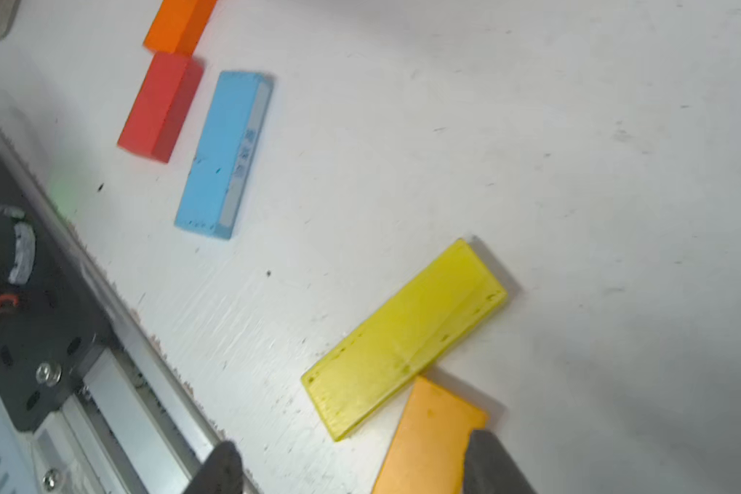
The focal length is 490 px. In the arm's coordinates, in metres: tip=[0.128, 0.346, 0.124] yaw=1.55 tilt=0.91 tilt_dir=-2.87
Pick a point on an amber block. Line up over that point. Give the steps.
Amber block: pixel (421, 476)
Where the gripper would land: (423, 437)
Offset right in the picture ≈ -0.002 m
Offset up in the picture ≈ -0.012 m
Picture right, in the arm's axes = (cos(yaw), sin(yaw)) = (cos(1.55), sin(1.55)) = (0.021, 1.000)
Picture up, in the arm's axes = (-sin(yaw), cos(yaw)) = (-1.000, 0.021)
Move = offset right × picture right + offset up × picture up = -0.002 × (0.021, 1.000) + (-0.012) × (-1.000, 0.021) = (0.012, -0.002) m
New position = tip + move = (0.128, 0.346) + (0.012, -0.002) = (0.140, 0.344) m
Distance to move = √(0.012² + (-0.002)²) = 0.012 m
Already lined up (within 0.02 m)? 0.012 < 0.02, so yes
